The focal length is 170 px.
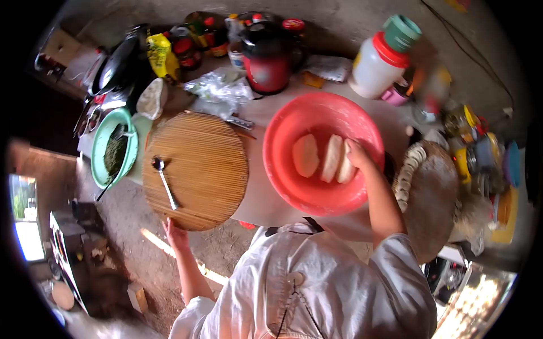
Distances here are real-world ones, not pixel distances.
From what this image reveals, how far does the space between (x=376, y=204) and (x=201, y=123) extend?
1.771ft

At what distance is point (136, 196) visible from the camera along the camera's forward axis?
1345mm

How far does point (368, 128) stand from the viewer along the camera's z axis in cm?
49.5

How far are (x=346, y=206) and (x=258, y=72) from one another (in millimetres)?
474

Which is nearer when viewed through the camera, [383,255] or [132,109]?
[383,255]

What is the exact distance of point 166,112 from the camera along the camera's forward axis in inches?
24.22

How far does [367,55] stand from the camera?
440 mm

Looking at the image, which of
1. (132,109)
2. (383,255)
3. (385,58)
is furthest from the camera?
(132,109)

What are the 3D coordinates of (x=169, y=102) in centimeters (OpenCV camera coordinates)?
(-46.0, -27.5, 62.0)

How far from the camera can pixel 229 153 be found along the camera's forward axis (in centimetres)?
49.9

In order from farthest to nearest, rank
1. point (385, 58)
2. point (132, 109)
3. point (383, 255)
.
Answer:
point (132, 109) → point (385, 58) → point (383, 255)

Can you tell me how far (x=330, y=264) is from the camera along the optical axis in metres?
0.227

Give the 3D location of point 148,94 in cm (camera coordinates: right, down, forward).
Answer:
(-56.6, -31.8, 57.4)

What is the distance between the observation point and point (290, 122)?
1.728 feet

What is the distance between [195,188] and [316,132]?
1.537 ft

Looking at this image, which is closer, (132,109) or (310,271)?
(310,271)

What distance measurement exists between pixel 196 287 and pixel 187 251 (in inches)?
4.45

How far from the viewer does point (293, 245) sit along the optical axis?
31.2cm

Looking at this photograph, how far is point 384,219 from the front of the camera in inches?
11.80

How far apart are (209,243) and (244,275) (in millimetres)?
1242

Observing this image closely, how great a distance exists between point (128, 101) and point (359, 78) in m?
0.975

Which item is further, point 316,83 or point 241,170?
point 316,83

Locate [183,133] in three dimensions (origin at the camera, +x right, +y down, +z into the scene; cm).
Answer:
(-28.8, -10.1, 48.6)
